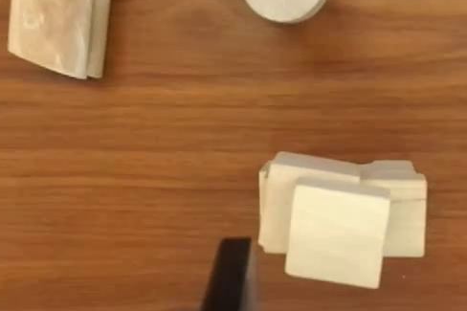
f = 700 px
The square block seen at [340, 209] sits 23.4 centimetres from the camera.
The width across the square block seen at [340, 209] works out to 3.2 centimetres.
